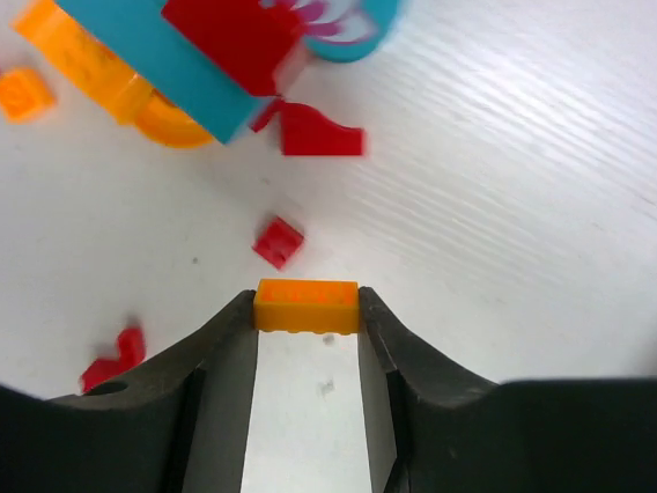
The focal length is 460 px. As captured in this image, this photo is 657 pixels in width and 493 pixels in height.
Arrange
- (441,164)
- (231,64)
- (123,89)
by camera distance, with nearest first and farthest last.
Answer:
(231,64) → (123,89) → (441,164)

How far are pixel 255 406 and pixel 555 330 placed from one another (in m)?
0.148

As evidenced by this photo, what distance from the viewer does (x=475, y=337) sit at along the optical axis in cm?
21.1

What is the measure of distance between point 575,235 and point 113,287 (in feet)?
0.673

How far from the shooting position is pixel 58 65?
0.160 m

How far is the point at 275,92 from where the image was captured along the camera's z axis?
13.0 cm

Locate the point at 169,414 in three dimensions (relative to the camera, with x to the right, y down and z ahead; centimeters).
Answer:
(-2.2, 2.3, 6.2)

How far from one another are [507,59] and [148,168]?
14.9cm

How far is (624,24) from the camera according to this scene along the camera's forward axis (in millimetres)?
166

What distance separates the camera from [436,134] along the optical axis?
7.14 inches

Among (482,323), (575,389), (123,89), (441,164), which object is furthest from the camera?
(482,323)

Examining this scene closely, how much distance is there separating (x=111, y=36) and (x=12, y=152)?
0.094 m

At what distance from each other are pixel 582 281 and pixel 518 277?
28 mm

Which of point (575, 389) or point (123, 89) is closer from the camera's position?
point (575, 389)

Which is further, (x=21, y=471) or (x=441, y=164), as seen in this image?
(x=441, y=164)

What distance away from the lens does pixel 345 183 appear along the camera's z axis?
0.189m

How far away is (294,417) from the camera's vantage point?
230 mm

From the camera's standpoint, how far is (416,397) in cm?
6.3

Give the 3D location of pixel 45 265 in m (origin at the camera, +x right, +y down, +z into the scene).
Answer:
(-0.129, 0.009, 0.205)

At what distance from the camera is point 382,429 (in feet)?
0.273

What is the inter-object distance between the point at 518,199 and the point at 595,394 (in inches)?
6.67

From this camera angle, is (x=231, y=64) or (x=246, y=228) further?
(x=246, y=228)

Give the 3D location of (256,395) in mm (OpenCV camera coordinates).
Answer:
(-36, 73, 226)
